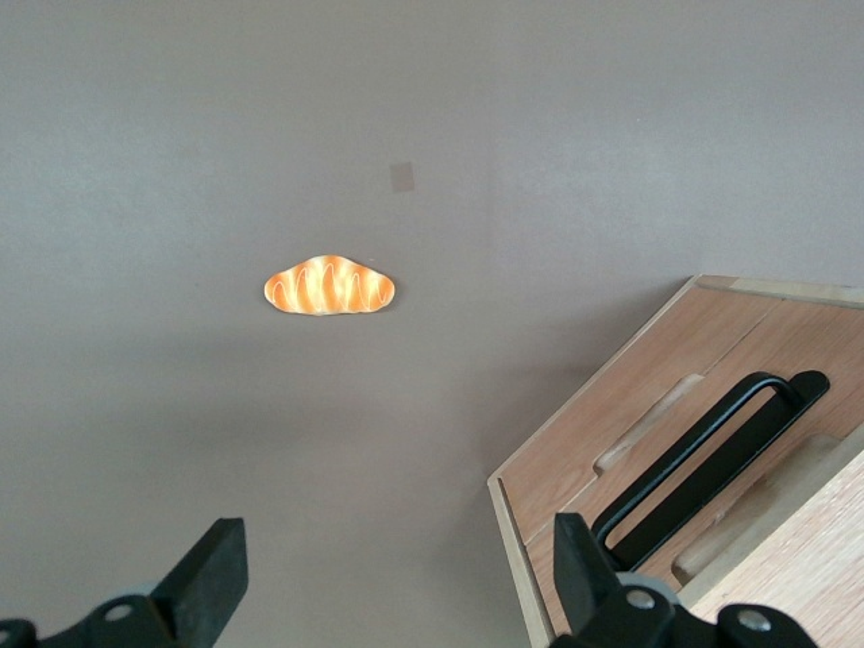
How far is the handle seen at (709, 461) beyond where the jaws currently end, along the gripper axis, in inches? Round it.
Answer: roughly 7 in
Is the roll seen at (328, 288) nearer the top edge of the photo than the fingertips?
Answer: yes
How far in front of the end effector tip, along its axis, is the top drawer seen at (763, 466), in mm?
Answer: roughly 143 mm
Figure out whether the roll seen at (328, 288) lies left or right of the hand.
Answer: left
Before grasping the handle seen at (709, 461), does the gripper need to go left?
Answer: no
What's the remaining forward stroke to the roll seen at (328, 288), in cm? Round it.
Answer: roughly 38 cm
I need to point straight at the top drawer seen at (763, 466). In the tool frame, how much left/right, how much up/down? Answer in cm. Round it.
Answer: 21 cm right / 5 cm down
